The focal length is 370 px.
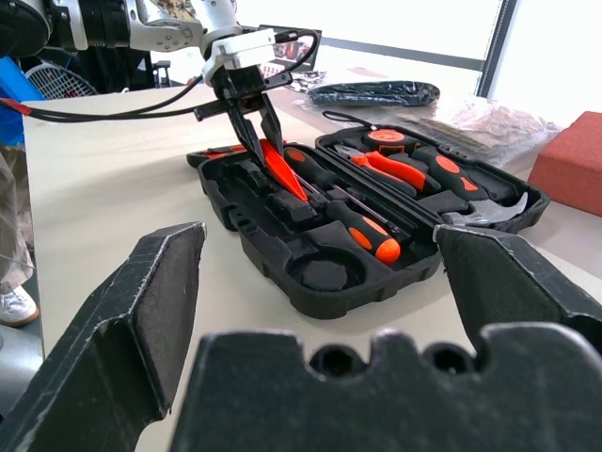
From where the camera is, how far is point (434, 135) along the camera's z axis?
543 mm

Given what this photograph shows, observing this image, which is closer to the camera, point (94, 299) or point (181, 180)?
point (94, 299)

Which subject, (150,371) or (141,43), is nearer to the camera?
(150,371)

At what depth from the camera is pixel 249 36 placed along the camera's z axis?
337 mm

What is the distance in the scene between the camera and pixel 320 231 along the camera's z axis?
0.31m

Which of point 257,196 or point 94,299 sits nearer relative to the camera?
point 94,299

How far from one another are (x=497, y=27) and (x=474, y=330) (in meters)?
1.05

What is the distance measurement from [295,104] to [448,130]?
0.911 feet

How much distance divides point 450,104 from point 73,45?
1.794 ft

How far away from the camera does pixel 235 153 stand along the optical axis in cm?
41.9

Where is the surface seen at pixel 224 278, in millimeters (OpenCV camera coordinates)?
(-57, 42, 290)

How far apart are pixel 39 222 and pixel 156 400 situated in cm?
35.0

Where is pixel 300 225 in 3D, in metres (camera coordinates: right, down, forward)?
(0.002, 0.002, 0.333)

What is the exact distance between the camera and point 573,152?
411mm

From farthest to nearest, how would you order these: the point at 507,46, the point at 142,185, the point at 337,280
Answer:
the point at 507,46, the point at 142,185, the point at 337,280

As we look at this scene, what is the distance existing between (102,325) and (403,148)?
0.44 metres

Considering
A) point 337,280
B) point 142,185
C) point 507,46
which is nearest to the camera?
point 337,280

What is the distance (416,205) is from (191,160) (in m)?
0.26

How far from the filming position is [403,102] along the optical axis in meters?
0.64

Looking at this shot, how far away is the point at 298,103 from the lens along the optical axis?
27.03 inches

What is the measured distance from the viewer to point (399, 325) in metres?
0.26

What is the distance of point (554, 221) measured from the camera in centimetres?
38.1

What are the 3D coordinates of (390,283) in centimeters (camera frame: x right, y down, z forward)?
(6.4, 4.1, 25.8)
